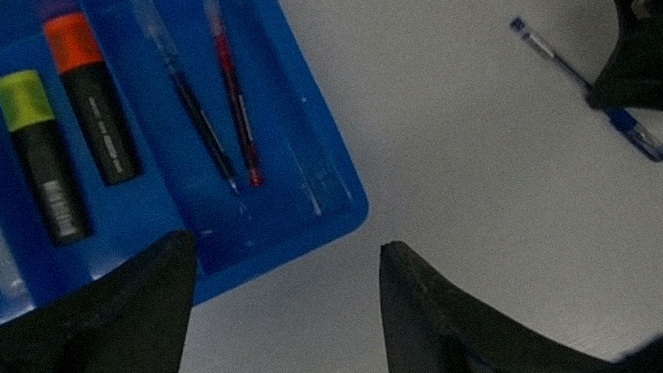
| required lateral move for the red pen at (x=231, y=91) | left |
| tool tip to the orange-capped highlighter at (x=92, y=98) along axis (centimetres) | 17.6 |
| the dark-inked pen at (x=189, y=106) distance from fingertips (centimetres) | 23.2 |
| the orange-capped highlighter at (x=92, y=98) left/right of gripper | left |
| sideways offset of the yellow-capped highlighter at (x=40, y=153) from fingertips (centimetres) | left: 15.0 |
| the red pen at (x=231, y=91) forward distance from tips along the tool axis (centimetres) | 19.6 |
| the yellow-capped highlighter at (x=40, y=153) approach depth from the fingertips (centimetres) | 14.5 |
